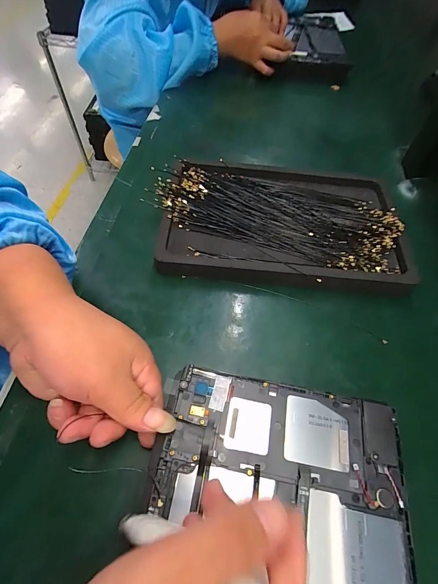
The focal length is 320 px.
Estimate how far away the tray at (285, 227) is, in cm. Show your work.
Edge pixels: (154, 250), (418, 274)
Actual span ≈ 27.3 cm
Span in pixels = √((418 − 154)² + (274 − 250)²) = 265 px
Depth = focal length × actual span / span in pixels = 320 × 27.3 / 265 = 33.0 cm
